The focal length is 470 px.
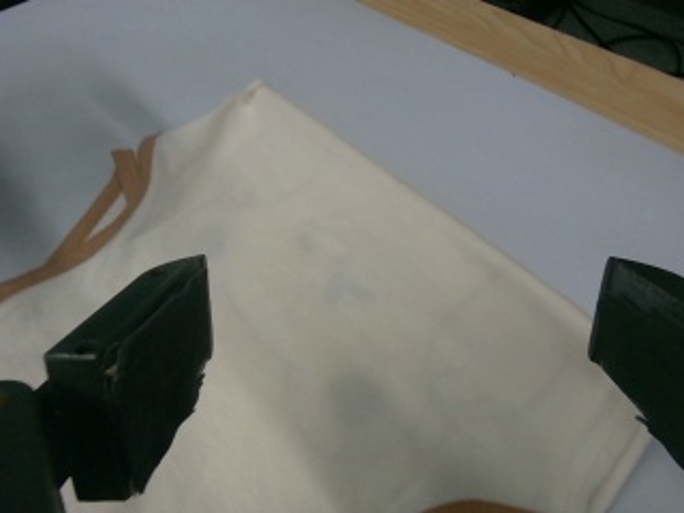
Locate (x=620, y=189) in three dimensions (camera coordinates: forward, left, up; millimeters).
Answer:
(238, -146, 35)

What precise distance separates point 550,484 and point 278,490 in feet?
0.32

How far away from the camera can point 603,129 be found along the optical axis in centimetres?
26.6

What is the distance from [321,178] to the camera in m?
0.26

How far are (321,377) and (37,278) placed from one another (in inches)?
6.19

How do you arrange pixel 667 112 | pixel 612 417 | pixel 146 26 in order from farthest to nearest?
1. pixel 146 26
2. pixel 667 112
3. pixel 612 417

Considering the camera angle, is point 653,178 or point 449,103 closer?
point 653,178

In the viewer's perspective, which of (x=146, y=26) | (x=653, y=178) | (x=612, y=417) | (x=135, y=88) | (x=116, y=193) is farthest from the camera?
(x=146, y=26)

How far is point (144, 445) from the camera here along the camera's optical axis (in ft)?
0.23

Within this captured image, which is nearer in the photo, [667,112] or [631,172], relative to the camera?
[631,172]

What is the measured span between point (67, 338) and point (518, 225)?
0.682ft

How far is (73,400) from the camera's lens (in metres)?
0.06

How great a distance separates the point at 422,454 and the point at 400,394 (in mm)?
24

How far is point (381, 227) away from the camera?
23.5 cm

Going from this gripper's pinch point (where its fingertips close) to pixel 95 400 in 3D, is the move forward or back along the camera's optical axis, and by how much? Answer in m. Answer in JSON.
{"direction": "back", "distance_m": 0.050}

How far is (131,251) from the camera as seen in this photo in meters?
0.24

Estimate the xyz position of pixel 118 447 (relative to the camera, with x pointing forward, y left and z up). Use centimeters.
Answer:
(6.4, 3.1, -2.6)

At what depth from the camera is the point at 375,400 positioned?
0.607 feet

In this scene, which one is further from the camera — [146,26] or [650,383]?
[146,26]

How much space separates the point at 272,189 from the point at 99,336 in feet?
0.65

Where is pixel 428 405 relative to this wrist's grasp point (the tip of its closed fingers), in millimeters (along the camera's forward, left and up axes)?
(70, -22, -50)

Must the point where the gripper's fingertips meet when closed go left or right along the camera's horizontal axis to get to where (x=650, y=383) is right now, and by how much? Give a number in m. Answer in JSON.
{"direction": "right", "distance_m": 0.041}

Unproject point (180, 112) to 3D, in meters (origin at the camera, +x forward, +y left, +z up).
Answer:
(0.311, 0.107, 0.096)

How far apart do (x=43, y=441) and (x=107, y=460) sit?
1.2 cm

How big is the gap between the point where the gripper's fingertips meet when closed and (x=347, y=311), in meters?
0.10

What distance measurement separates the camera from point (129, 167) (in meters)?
0.28

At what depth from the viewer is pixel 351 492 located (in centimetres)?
16.7
